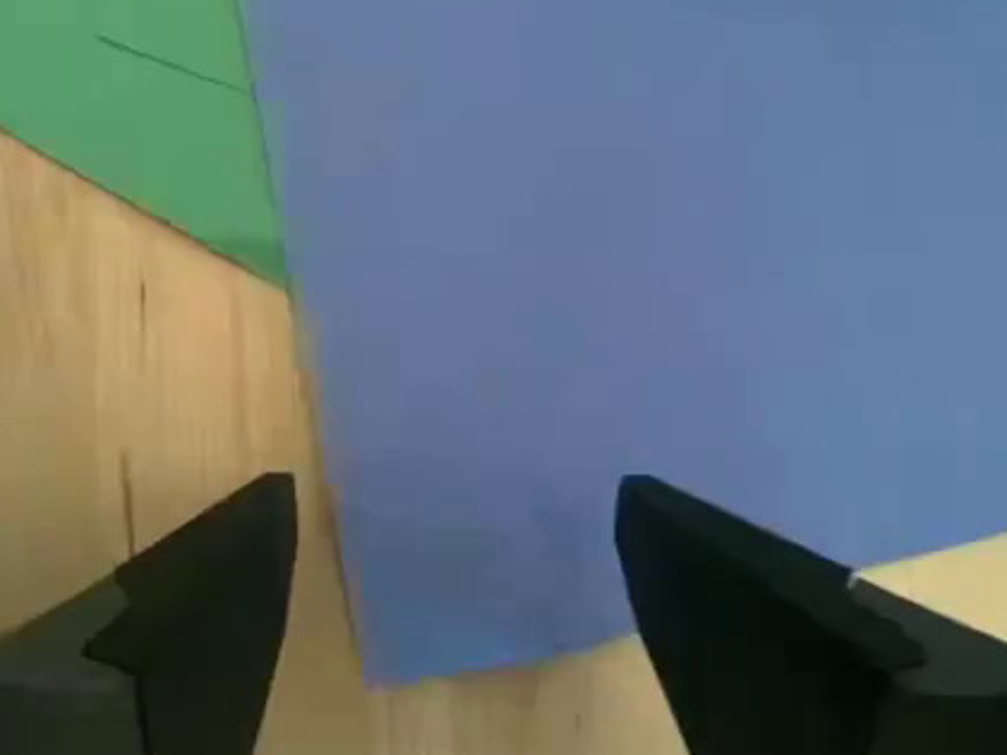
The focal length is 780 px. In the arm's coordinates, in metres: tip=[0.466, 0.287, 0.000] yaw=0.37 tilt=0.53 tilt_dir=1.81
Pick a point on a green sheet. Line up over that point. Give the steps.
Green sheet: at (77, 41)
Spot straight below the gripper: (465, 513)
Offset right in the picture ≈ -0.063 m
Offset up in the picture ≈ 0.076 m
Picture right, in the arm's axes = (cos(yaw), sin(yaw)) = (cos(0.37), sin(0.37)) = (0.932, 0.362)
Picture up, in the arm's axes = (-sin(yaw), cos(yaw)) = (-0.362, 0.932)
Move = offset right × picture right + offset up × picture up = -0.063 × (0.932, 0.362) + 0.076 × (-0.362, 0.932) = (-0.086, 0.048) m
Target = tip + move = (0.466, 0.287) + (-0.086, 0.048) = (0.380, 0.335) m
Length of the move = √((-0.086)² + 0.048²) = 0.098 m
Already lined up (within 0.02 m)? 0.098 ≥ 0.02, so no
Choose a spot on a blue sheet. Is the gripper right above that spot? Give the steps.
Blue sheet: at (727, 214)
Spot straight below the gripper: (465, 513)
Offset right in the picture ≈ 0.048 m
Offset up in the picture ≈ 0.052 m
Picture right, in the arm's axes = (cos(yaw), sin(yaw)) = (cos(0.37), sin(0.37)) = (0.932, 0.362)
Picture up, in the arm's axes = (-sin(yaw), cos(yaw)) = (-0.362, 0.932)
Move = offset right × picture right + offset up × picture up = 0.048 × (0.932, 0.362) + 0.052 × (-0.362, 0.932) = (0.026, 0.066) m
Target = tip + move = (0.466, 0.287) + (0.026, 0.066) = (0.492, 0.353) m
Length of the move = √(0.026² + 0.066²) = 0.071 m
Lined up (within 0.02 m)? 0.071 ≥ 0.02, so no
